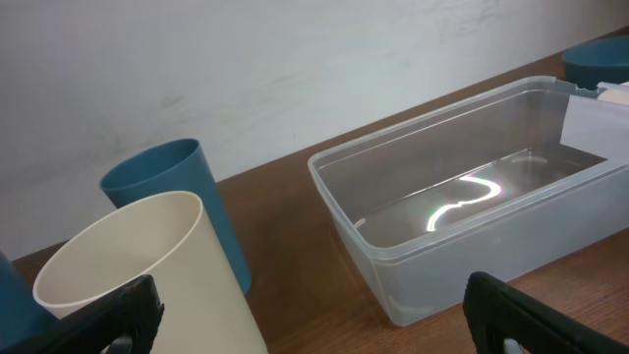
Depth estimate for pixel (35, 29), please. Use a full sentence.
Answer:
The camera sees pixel (35, 29) at a depth of 471 millimeters.
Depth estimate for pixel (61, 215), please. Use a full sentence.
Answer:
The camera sees pixel (61, 215) at a depth of 579 millimeters.
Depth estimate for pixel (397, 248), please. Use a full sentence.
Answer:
The camera sees pixel (397, 248) at a depth of 230 millimeters.
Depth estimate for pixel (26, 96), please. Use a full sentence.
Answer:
The camera sees pixel (26, 96) at a depth of 498 millimeters.
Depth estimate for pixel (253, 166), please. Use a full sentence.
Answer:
The camera sees pixel (253, 166) at a depth of 655 millimeters.
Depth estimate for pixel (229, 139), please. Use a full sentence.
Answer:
The camera sees pixel (229, 139) at a depth of 618 millimeters.
